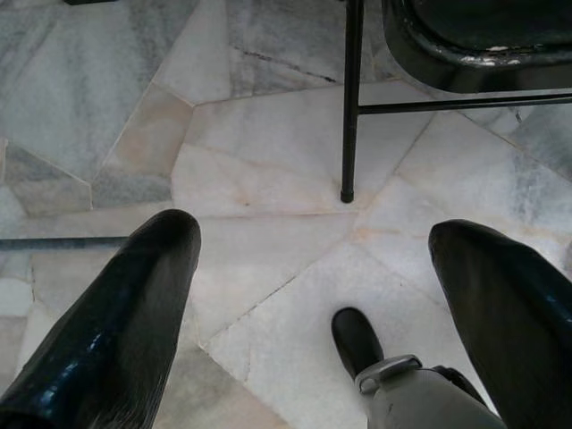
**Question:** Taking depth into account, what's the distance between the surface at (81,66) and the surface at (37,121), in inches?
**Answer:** About 5.9 inches apart.

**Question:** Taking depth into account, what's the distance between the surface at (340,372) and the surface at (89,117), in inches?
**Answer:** About 27.8 inches apart.

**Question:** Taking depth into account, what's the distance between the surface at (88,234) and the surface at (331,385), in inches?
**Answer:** About 21.3 inches apart.

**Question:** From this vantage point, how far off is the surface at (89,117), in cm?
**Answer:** It's roughly 74.9 centimetres from the lens.

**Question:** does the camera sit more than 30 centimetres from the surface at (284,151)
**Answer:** Yes.

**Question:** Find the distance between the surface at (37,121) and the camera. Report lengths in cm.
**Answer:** The depth is 76.0 centimetres.

